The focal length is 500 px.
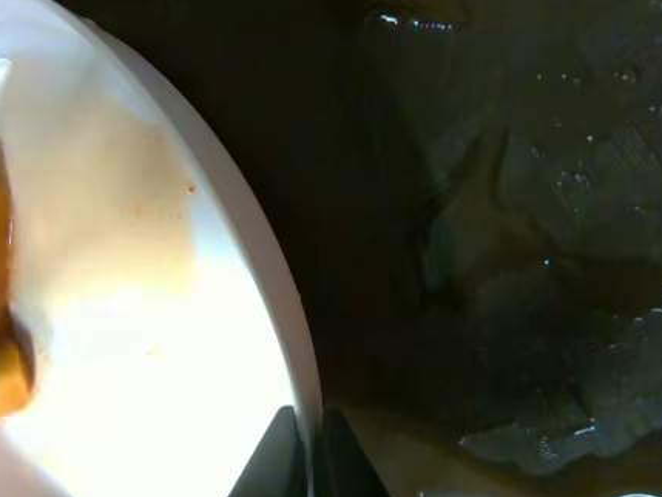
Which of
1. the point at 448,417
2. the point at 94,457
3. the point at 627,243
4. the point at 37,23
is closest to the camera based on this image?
the point at 627,243

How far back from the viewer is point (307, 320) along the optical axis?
0.11 meters

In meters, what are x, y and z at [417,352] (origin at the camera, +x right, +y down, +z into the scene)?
(0.016, 0.019, 0.094)

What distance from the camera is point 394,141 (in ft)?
0.28

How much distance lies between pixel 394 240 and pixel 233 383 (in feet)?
0.18

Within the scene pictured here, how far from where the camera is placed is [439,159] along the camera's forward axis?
83 mm

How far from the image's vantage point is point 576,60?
2.74 inches

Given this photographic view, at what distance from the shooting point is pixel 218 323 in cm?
11.4

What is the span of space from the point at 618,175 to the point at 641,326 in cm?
2.2

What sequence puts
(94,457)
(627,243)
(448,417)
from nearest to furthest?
(627,243), (448,417), (94,457)

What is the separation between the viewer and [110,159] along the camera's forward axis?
0.385 feet

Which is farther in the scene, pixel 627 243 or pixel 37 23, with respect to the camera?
pixel 37 23

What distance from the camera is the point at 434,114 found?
81mm

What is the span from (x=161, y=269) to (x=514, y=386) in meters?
0.08

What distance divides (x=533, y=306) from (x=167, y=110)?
3.06 inches

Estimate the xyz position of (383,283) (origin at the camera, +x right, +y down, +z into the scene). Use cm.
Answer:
(1.0, 0.6, 9.4)

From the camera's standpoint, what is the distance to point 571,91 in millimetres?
71

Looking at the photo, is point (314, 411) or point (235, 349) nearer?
point (314, 411)

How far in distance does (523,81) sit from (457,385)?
0.05 metres

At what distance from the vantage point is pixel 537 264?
0.259 feet

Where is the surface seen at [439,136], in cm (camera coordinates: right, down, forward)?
(1.7, -1.8, 8.2)

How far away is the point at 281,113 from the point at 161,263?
0.159ft

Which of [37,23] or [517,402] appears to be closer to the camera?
[517,402]
